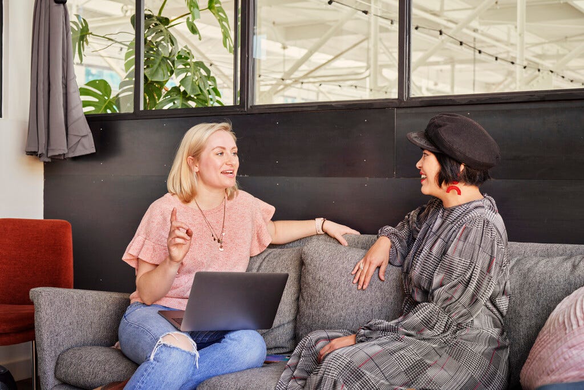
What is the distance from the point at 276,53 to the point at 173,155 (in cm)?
80

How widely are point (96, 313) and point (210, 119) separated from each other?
4.12 feet

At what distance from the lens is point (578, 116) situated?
8.18ft

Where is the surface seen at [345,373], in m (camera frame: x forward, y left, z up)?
(1.87, -0.16, -0.52)

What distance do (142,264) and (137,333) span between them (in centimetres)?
29

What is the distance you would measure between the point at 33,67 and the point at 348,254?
2289 mm

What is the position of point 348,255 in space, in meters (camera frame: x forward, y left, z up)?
(2.46, -0.21, -0.23)

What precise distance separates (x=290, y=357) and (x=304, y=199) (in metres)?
0.93

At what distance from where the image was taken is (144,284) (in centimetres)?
236

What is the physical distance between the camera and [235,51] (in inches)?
133

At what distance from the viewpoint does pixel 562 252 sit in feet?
7.34

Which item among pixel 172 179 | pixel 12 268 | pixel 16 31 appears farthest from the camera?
pixel 16 31

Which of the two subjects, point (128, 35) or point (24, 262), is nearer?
point (24, 262)

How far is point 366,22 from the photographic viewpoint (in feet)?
11.6

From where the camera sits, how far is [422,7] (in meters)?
3.25

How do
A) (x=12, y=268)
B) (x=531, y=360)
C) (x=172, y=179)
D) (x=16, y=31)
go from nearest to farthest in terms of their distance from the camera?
1. (x=531, y=360)
2. (x=172, y=179)
3. (x=12, y=268)
4. (x=16, y=31)

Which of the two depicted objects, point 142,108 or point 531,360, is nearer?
point 531,360

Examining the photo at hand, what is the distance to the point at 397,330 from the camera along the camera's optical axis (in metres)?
2.04

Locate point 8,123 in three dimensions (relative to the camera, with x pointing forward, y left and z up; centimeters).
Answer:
(376, 166, 42)

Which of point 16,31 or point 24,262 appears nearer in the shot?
point 24,262

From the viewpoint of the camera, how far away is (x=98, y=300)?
2.57m

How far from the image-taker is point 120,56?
12.7ft

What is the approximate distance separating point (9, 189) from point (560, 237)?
9.91 feet
